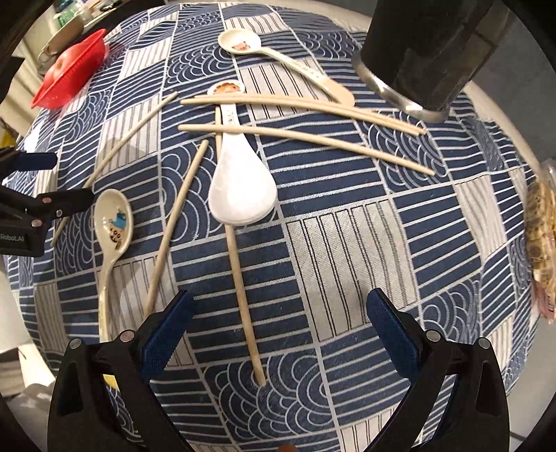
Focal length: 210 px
Input: Of pixel (335, 318) and pixel (309, 88), which sits deeper in the scene?
Output: pixel (309, 88)
Input: If I'm looking through this camera, how far away is pixel (450, 253)? Roughly is fine.
Output: 12cm
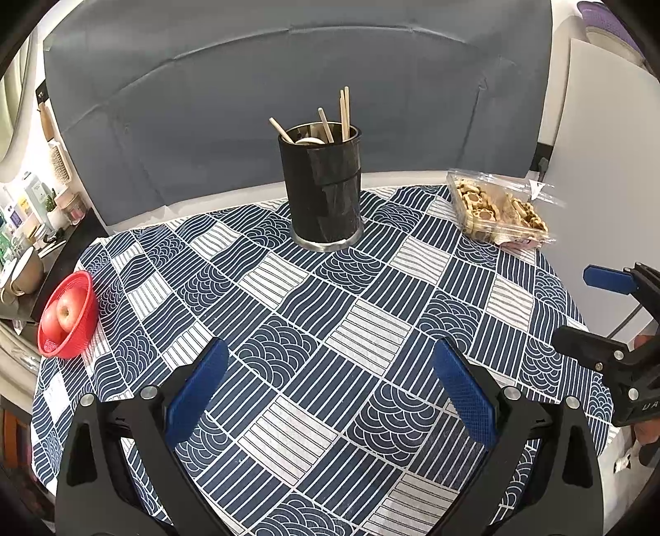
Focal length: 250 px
Input: Of pixel (394, 308) and pixel (502, 255), which sits deeper in the scene?
Output: pixel (502, 255)
Input: If I'm looking through this camera, how far away is pixel (229, 155)? Roughly is fine.
Output: 43cm
